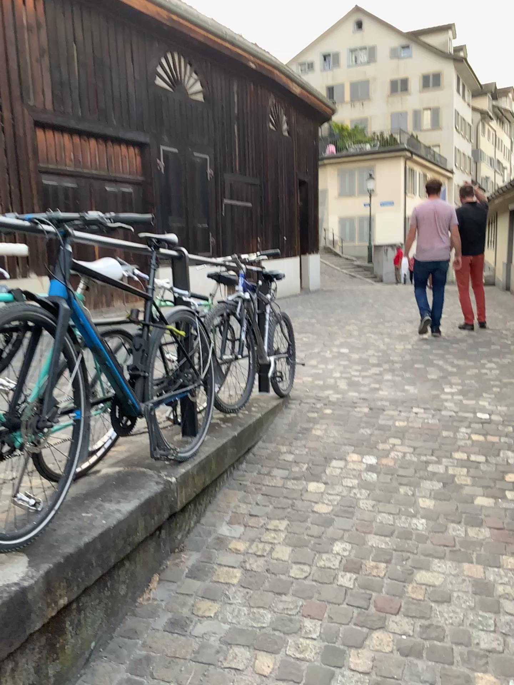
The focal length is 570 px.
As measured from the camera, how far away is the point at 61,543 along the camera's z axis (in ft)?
5.75

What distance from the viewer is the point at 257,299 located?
4.05 meters

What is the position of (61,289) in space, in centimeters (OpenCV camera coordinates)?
(-61, -16, 178)

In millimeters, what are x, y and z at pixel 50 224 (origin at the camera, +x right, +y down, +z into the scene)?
(-643, -359, 1774)

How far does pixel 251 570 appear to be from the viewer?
2.33 metres

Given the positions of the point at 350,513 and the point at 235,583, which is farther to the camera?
the point at 350,513

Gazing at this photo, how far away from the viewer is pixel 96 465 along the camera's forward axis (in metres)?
2.41

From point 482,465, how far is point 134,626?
2.03 metres

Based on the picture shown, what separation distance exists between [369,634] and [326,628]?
0.15 meters

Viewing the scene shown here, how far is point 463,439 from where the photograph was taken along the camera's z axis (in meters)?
3.52

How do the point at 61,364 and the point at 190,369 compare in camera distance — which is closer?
the point at 61,364

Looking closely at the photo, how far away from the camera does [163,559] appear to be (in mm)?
2430

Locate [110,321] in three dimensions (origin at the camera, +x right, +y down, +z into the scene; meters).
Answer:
(-0.61, -0.08, 2.34)

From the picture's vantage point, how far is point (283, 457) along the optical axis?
338 centimetres

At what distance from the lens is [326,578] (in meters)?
2.26

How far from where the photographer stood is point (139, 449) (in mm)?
2713

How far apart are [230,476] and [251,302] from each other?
4.41 ft

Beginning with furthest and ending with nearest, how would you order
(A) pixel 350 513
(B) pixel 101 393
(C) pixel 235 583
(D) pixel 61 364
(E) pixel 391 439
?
(E) pixel 391 439
(A) pixel 350 513
(C) pixel 235 583
(B) pixel 101 393
(D) pixel 61 364

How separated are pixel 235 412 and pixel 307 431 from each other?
1.93 ft

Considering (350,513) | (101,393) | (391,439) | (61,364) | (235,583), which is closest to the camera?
(61,364)

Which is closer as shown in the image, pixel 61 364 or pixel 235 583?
pixel 61 364

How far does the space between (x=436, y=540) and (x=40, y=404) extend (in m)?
1.76

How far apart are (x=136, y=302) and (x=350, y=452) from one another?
5.54 feet
